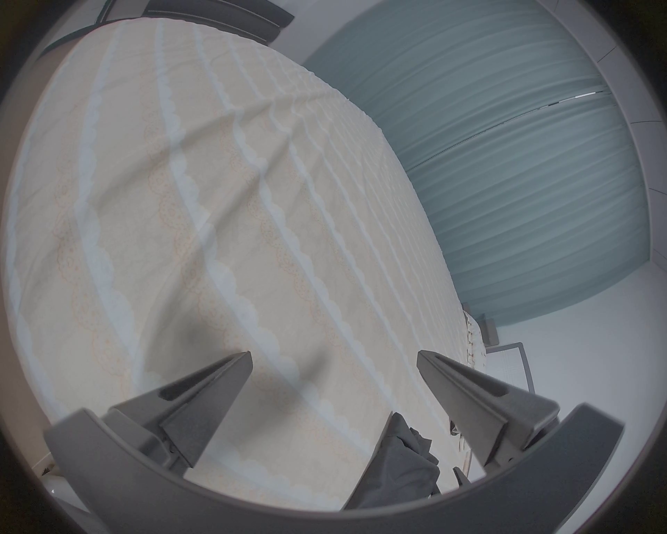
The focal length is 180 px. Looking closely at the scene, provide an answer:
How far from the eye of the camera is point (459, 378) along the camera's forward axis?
0.055 metres

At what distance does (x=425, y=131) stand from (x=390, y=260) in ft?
4.744

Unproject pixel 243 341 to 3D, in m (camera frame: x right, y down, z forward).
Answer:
(-0.062, 0.052, 0.112)

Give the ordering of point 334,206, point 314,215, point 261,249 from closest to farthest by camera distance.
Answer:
point 261,249 → point 314,215 → point 334,206

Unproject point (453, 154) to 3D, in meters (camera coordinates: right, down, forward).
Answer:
(0.930, -0.868, 1.086)

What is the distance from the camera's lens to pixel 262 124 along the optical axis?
7.19 inches

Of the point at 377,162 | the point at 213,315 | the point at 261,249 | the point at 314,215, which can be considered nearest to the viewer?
the point at 213,315

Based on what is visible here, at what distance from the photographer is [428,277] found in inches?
21.54

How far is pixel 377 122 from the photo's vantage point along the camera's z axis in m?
1.260

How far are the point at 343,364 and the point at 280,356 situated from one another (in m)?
0.074

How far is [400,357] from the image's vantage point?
0.853ft

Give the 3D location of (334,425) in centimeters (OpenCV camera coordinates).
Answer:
(0.2, 15.1, 13.9)

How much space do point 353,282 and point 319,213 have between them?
97 mm

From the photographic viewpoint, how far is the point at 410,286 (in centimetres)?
38.6

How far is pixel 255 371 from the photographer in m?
0.110

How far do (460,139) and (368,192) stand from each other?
1367mm

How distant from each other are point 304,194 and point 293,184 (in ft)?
0.060

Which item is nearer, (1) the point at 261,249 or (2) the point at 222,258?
(2) the point at 222,258

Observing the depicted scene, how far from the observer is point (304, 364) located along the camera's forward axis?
0.463ft

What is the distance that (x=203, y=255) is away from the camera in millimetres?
109

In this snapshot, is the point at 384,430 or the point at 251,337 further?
the point at 384,430

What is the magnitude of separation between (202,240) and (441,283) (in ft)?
2.803

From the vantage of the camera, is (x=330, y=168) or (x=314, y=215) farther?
(x=330, y=168)
